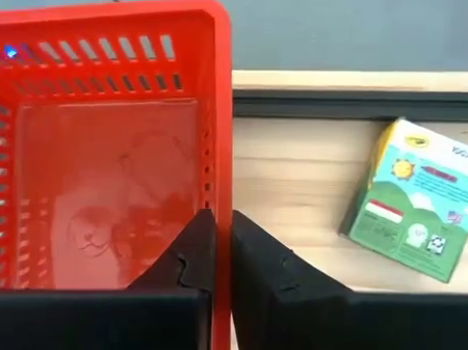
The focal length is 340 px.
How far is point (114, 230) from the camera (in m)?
0.16
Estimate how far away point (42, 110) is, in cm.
16.3
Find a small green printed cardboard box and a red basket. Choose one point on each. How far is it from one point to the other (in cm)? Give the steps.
Small green printed cardboard box: at (429, 179), depth ≈ 23.6 cm
Red basket: at (50, 152), depth ≈ 16.1 cm
Difference in the image plane ≈ 23.6 cm
Depth difference = 23.6 - 16.1 = 7.5 cm
Straight-line distance = √(difference in the image plane² + depth difference²) = √(23.6² + 7.5²) = 24.8 cm
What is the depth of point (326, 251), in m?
0.27
